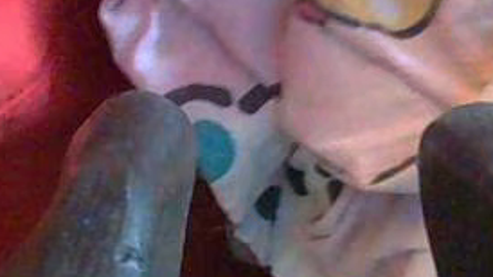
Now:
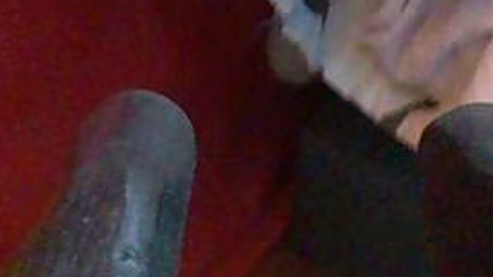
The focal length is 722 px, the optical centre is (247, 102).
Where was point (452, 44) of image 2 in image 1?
[380, 257]
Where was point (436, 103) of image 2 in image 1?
out of view
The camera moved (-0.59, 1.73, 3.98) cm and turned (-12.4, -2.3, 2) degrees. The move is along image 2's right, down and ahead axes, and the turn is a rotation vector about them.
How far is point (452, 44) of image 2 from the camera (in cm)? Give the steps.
In image 1: (380, 257)
Lens distortion: small
Corrected for the turn = (380, 257) rotated by (12.4, 2.3, -2) degrees = (410, 94)
Parallax in y = 94 − 44 = 50 px
Pixels from centre = 94 − 102 = -8 px
Depth = (focal length × move down − pixels from centre × move ahead) / parallax = (722 × 1.73 − (-8) × 3.98) / 50 = (1249.06 − (-31.84)) / 50 = 1280.9 / 50 = 25.6 cm
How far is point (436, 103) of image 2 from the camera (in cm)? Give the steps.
In image 1: out of view, so can't triangulate
Depth ≈ 28.2 cm
